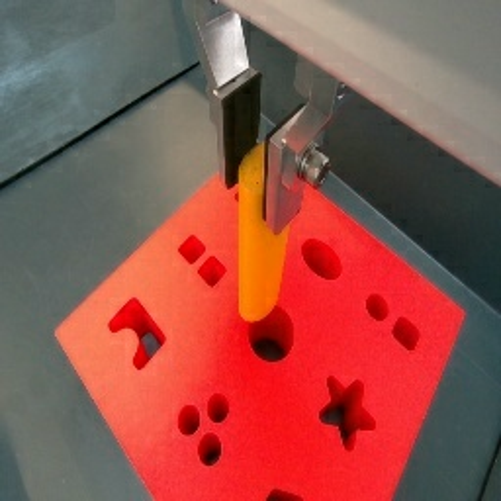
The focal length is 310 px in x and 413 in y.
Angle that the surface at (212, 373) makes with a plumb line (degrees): 90
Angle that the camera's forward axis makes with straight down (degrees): 35
